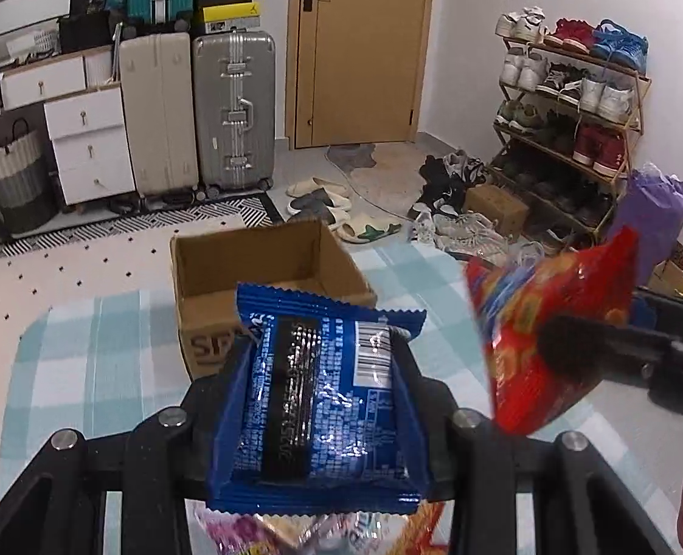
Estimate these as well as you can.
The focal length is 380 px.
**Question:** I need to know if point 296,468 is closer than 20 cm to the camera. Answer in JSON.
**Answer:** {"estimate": true}

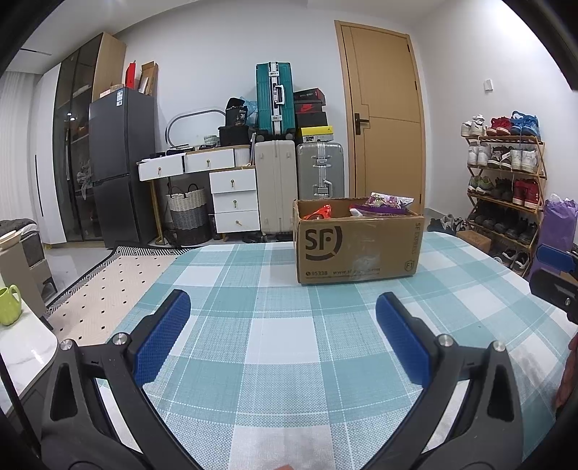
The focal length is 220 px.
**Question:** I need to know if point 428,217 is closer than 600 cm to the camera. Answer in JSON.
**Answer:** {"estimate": true}

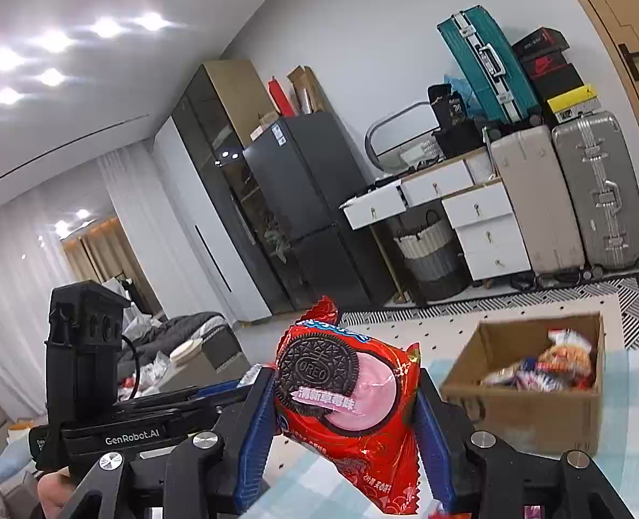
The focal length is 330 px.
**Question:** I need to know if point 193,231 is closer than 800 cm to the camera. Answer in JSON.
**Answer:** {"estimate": true}

